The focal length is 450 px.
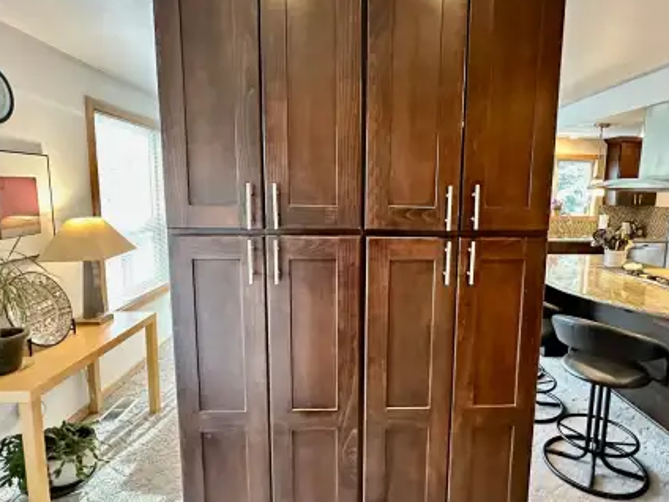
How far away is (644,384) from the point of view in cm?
221

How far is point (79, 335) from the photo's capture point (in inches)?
107

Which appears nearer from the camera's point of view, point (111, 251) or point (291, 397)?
point (291, 397)

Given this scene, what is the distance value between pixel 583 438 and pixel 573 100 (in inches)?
123

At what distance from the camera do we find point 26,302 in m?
2.40

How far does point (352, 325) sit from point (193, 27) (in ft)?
3.55

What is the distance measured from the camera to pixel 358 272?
1545mm

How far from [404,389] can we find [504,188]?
2.58 feet

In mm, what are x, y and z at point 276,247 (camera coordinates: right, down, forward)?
(-186, -13, 1532)

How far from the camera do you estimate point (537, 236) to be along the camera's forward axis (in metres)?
1.52

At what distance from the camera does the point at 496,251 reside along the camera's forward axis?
5.02 ft

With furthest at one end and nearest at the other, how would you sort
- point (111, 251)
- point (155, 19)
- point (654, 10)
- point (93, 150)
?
point (93, 150)
point (111, 251)
point (654, 10)
point (155, 19)

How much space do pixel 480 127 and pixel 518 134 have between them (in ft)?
0.44

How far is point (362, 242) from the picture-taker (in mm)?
1535

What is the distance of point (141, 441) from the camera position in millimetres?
2908

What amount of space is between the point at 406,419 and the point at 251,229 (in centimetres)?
87

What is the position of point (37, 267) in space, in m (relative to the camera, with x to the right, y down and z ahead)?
(-1.68, 0.09, 2.74)

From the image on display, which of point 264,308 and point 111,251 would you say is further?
point 111,251

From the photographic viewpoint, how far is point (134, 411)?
10.8 feet

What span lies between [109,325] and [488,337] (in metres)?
2.36

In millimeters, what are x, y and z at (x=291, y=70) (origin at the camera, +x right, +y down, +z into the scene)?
(-132, -575, 1457)

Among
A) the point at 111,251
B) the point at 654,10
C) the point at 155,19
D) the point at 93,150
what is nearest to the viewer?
the point at 155,19

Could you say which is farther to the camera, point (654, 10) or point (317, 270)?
point (654, 10)
